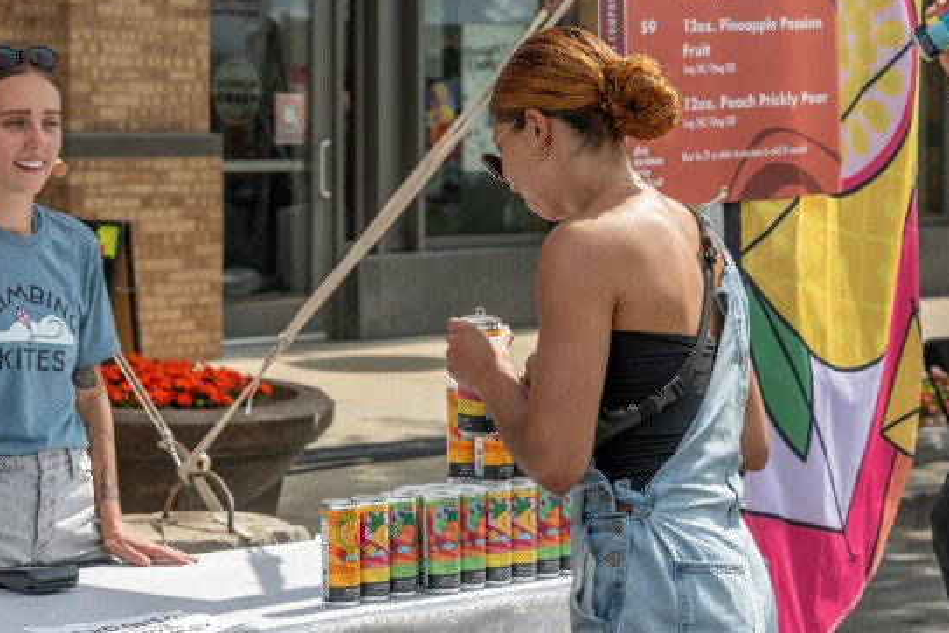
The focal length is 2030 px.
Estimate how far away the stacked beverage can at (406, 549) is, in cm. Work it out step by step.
Edges: (404, 491), (406, 594)
True size: about 19.9 cm
Apparent size = sqrt((406 - 404)^2 + (594 - 491)^2) = 103 px
Distance = focal length * true size / apparent size = 2030 * 19.9 / 103 = 392.2 cm
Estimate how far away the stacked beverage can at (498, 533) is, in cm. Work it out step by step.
Edges: (498, 482), (499, 585)
True size: about 20.3 cm
Apparent size = sqrt((499 - 498)^2 + (585 - 482)^2) = 103 px
Distance = focal length * true size / apparent size = 2030 * 20.3 / 103 = 400.1 cm
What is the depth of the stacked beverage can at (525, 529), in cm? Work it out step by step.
Edges: (523, 477), (525, 580)
True size: about 20.5 cm
Apparent size = sqrt((525 - 523)^2 + (580 - 477)^2) = 103 px
Distance = focal length * true size / apparent size = 2030 * 20.5 / 103 = 404.0 cm
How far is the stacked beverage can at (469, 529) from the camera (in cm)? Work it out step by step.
Edges: (470, 483), (475, 587)
True size: about 20.5 cm
Apparent size = sqrt((475 - 470)^2 + (587 - 483)^2) = 104 px
Distance = focal length * true size / apparent size = 2030 * 20.5 / 104 = 400.1 cm
